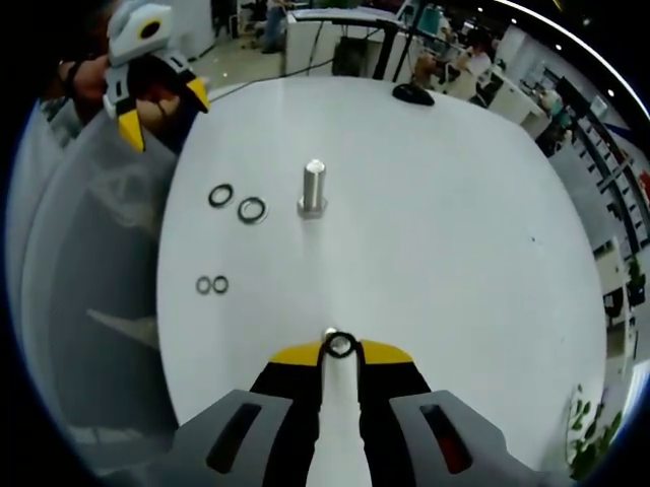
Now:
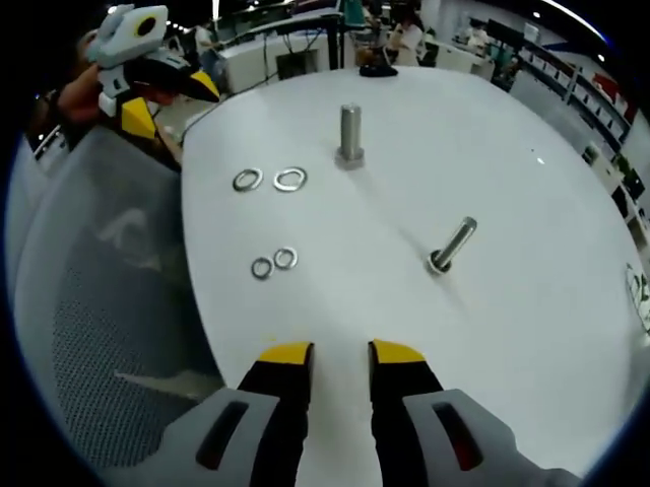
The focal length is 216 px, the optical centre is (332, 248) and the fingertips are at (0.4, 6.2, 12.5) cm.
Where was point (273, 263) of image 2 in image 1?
[212, 284]
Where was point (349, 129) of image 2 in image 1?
[312, 186]
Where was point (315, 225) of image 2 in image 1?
[252, 265]
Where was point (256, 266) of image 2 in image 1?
[201, 282]
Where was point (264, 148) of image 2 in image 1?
[249, 164]
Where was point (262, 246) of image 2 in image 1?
[209, 267]
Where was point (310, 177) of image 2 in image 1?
[269, 214]
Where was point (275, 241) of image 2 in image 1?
[218, 267]
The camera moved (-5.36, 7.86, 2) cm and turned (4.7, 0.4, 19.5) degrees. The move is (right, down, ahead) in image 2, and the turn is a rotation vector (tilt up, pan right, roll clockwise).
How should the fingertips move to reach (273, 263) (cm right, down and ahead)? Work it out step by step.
In image 1: (212, 284)
Lens distortion: too large to triangulate
Estimated depth ~ 16.5 cm
Right of the camera = (x - centre x) * depth / focal length = (273 - 332) * 16.5 / 216 = -4.5 cm
Down from the camera = (y - centre y) * depth / focal length = (263 - 248) * 16.5 / 216 = 1.1 cm
Offset = (right, down, depth) - fingertips = (-4.5, 1.1, 16.5) - (0.4, 6.2, 12.5) = (-4.9, -5.1, 4.0) cm
Is that point where the fingertips would close? no
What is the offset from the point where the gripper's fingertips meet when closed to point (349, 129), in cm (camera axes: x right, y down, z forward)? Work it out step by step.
In image 1: (312, 186)
Lens distortion: too large to triangulate
Estimated depth ~ 17.8 cm
Right of the camera ~ 1.6 cm
Down from the camera ~ -11.1 cm
Offset = (right, down, depth) - fingertips = (1.6, -11.1, 17.8) - (0.4, 6.2, 12.5) = (1.2, -17.3, 5.3) cm
Is that point where the fingertips would close? no
